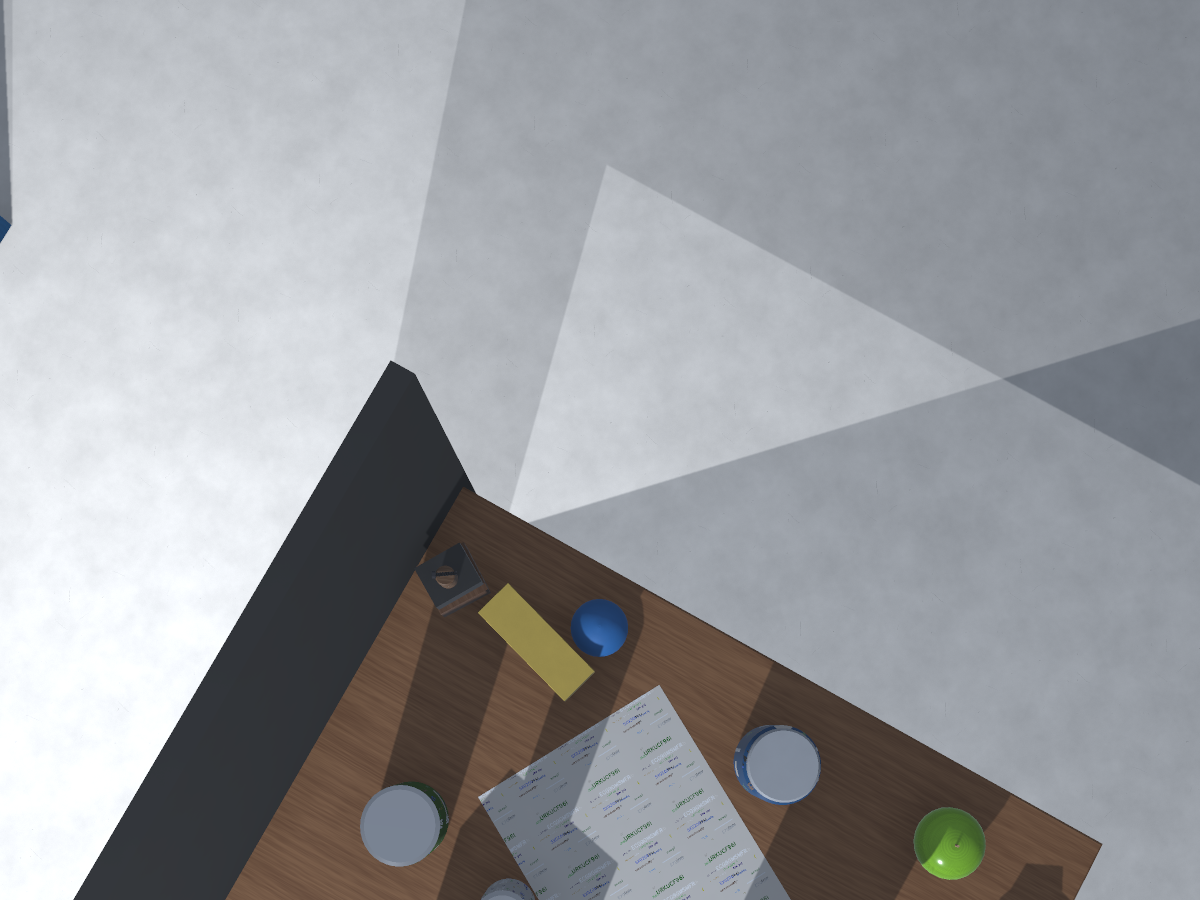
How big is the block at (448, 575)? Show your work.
True size ~ 4.9 cm
Opposite edges: (426, 588), (471, 563)
Apparent size = sqrt((471 - 426)**2 + (588 - 563)**2) = 51 px
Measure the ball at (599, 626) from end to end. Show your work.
True size ~ 5.5 cm
Opposite edges: (599, 599), (599, 656)
Apparent size = 656 - 599 = 57 px
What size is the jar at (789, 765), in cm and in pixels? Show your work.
True size ~ 8.3 cm
Opposite edges: (734, 765), (820, 765)
Apparent size = 820 - 734 = 86 px
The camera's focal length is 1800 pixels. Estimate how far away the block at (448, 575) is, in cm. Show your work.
Distance from the camera = focal length * true size / apparent size = 1800 * 4.9 / 51 = 172.9 cm
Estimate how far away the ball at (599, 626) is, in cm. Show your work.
Distance from the camera = focal length * true size / apparent size = 1800 * 5.5 / 57 = 173.7 cm
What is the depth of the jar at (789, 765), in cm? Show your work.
Distance from the camera = focal length * true size / apparent size = 1800 * 8.3 / 86 = 173.7 cm
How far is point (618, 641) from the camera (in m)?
1.76
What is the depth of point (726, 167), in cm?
255.1
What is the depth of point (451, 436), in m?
2.49
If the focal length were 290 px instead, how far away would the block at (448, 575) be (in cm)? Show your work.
Distance from the camera = focal length * true size / apparent size = 290 * 4.9 / 51 = 27.9 cm
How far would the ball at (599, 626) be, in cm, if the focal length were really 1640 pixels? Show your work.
Distance from the camera = focal length * true size / apparent size = 1640 * 5.5 / 57 = 158.2 cm
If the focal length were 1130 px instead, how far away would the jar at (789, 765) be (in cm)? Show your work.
Distance from the camera = focal length * true size / apparent size = 1130 * 8.3 / 86 = 109.1 cm
